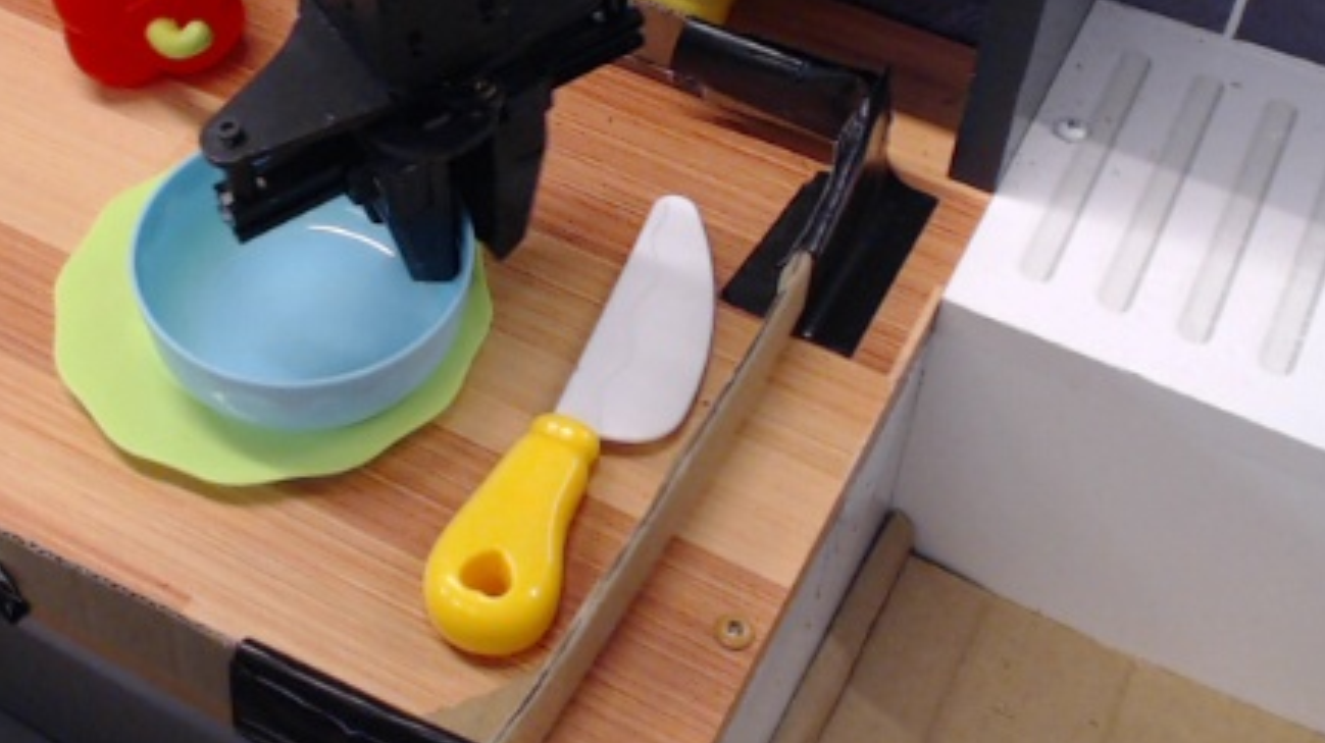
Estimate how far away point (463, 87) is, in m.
0.375
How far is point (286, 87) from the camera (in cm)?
37.4
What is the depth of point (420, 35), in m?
0.361
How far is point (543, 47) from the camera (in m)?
0.401
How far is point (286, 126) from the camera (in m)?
0.367
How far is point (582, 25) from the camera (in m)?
0.404
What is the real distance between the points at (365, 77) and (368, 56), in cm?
0.4
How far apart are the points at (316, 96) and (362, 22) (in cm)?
1.8
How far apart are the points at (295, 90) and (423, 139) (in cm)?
3.5
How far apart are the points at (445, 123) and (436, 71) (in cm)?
2.7
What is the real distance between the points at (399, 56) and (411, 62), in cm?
0.4
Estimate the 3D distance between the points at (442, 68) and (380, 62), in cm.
1.3
